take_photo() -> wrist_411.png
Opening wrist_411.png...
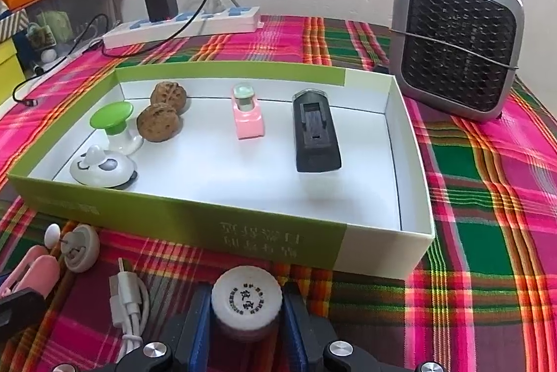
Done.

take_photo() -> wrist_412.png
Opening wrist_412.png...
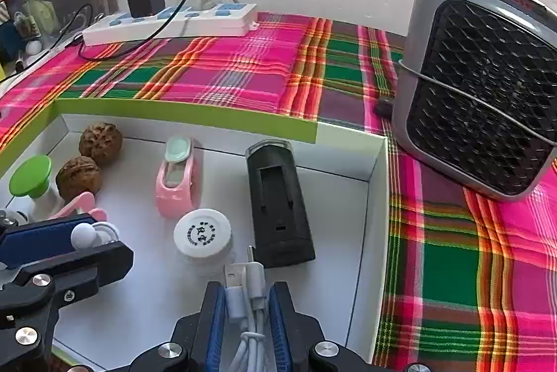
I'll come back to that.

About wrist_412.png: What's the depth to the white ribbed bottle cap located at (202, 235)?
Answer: Approximately 5.2 in
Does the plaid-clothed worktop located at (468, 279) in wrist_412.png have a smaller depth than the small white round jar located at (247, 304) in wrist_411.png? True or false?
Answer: False
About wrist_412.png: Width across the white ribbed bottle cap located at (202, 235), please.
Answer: Approximately 1.1 in
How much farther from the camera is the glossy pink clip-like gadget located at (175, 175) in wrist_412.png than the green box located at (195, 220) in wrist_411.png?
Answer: 1.0 in
